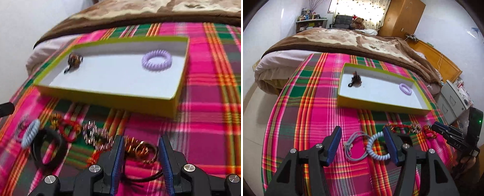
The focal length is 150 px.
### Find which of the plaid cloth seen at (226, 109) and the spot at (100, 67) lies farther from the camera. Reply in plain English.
The spot at (100, 67) is further.

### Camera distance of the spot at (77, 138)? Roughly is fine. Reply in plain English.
0.18 meters from the camera.

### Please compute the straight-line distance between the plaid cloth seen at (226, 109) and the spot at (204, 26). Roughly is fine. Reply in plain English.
Just about 0.26 meters.

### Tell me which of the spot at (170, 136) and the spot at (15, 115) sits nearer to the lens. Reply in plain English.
I'd say the spot at (170, 136).

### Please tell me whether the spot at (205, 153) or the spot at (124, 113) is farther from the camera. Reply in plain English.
The spot at (124, 113) lies farther out.

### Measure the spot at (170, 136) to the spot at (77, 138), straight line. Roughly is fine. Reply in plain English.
Roughly 0.11 meters.

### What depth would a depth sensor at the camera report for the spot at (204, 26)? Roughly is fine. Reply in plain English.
About 0.30 meters from the camera.

